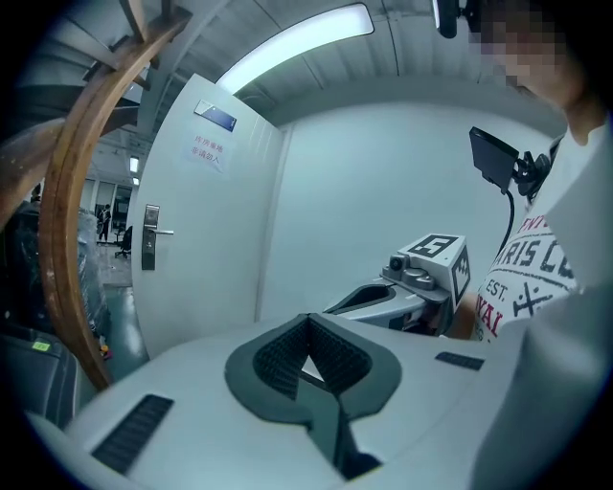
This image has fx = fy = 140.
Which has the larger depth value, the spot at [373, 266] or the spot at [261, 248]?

the spot at [261, 248]

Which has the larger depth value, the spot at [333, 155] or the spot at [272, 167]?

the spot at [272, 167]

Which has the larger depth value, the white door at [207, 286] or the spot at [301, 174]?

the spot at [301, 174]

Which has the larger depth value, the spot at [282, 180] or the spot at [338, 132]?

the spot at [282, 180]

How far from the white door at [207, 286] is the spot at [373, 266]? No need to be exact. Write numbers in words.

forty-two inches

